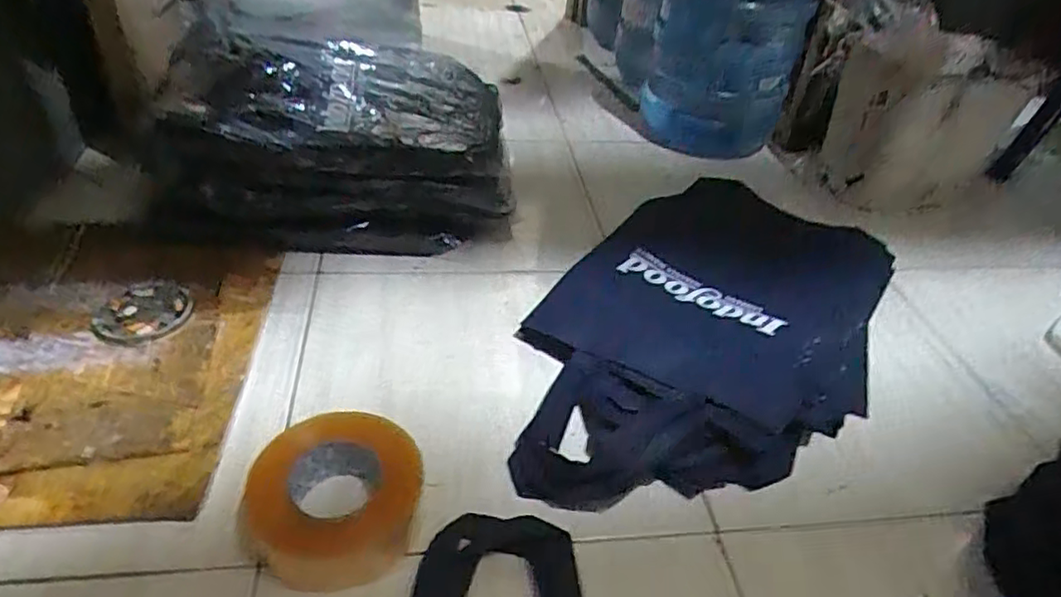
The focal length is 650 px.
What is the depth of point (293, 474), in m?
0.535
